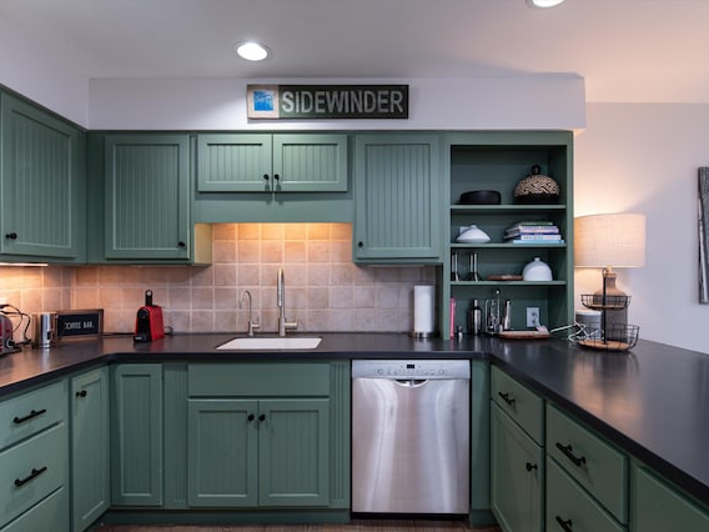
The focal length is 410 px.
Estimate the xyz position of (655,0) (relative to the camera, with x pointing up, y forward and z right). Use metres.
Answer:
(1.11, 1.72, 1.26)

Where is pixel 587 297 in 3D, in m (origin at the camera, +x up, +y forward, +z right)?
(-0.21, 2.71, 1.54)

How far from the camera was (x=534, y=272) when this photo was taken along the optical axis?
2.51 m

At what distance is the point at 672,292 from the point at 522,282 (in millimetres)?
1188

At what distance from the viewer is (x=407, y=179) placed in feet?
7.95

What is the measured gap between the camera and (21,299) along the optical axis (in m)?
2.30

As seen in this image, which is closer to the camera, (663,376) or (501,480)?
(663,376)

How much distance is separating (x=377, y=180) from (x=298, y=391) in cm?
126

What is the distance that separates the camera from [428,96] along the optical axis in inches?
94.7

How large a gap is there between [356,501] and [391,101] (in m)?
2.20

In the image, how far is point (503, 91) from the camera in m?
2.40

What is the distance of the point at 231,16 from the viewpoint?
184 cm

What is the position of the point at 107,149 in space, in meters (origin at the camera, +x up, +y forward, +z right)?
(0.69, 2.42, -1.45)

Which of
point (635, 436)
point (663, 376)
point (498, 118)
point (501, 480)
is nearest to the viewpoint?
point (635, 436)

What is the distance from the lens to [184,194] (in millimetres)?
2422

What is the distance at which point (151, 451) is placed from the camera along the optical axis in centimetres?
212

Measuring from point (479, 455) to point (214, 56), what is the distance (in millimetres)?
2507

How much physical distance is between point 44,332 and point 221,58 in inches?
69.1

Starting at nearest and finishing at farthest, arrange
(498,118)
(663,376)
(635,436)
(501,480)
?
1. (635,436)
2. (663,376)
3. (501,480)
4. (498,118)

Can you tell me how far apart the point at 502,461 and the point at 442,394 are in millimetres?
403

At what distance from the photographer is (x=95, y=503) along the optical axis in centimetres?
198

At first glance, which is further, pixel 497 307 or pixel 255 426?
pixel 497 307
